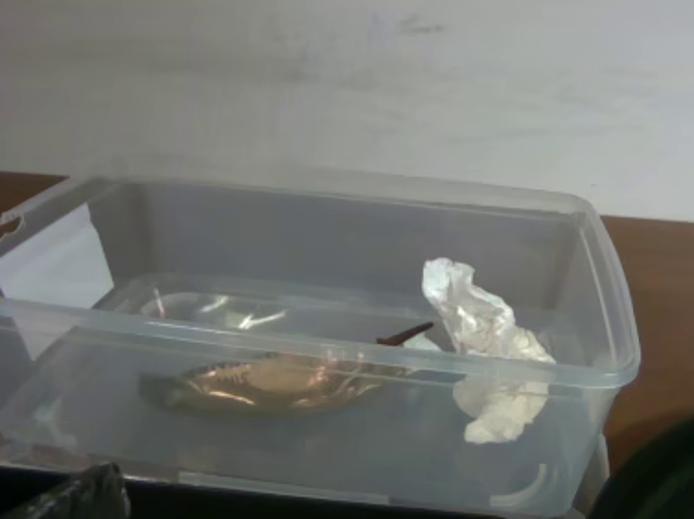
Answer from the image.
How far forward, along the gripper's axis, is the tissue at (503, 405) from the tips of the jaws? Roughly is fine.
13 cm.

The tissue at (503, 405), left of the hand or right of it?
Right.

